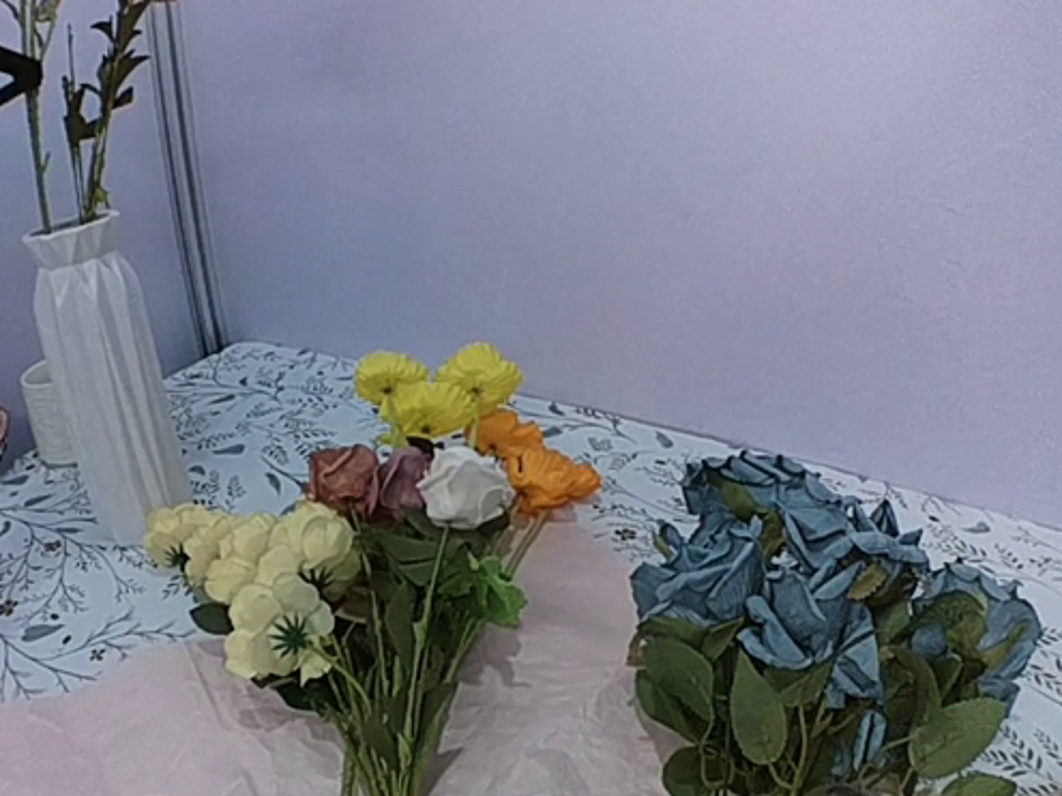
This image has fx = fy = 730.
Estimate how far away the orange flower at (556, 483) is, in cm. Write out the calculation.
Physical span: about 4.1 cm
Edges: (547, 449), (562, 505)
Span in the image = sqrt((562 - 547)^2 + (505 - 449)^2) = 58 px
Distance from the camera = focal length * physical span / span in the image = 730 * 4.1 / 58 = 51.6 cm
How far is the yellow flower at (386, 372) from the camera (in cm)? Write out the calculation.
Physical span: about 4.4 cm
Edges: (357, 389), (413, 358)
Span in the image = sqrt((413 - 357)^2 + (389 - 358)^2) = 64 px
Distance from the camera = focal length * physical span / span in the image = 730 * 4.4 / 64 = 50.2 cm
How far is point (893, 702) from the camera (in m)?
0.286
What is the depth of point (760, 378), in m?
0.554
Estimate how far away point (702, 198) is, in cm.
51.1
